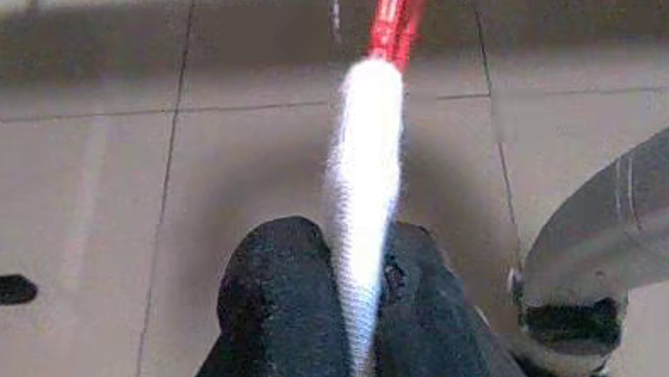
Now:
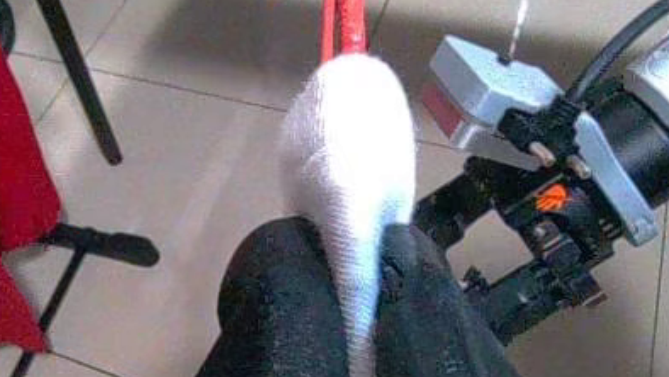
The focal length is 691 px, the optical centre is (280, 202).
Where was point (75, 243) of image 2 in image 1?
out of view
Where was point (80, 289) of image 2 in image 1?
out of view
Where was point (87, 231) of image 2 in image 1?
out of view
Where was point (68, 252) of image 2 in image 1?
out of view
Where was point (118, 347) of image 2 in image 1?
out of view
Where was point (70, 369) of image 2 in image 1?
out of view
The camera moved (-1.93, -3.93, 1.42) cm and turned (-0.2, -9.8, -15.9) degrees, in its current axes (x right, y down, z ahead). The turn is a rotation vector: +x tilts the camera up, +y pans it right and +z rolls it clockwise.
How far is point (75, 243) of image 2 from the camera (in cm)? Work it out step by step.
In image 1: out of view, so can't triangulate
Estimated depth: about 110.5 cm
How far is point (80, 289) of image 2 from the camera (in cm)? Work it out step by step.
In image 1: out of view, so can't triangulate
Estimated depth: about 108.5 cm
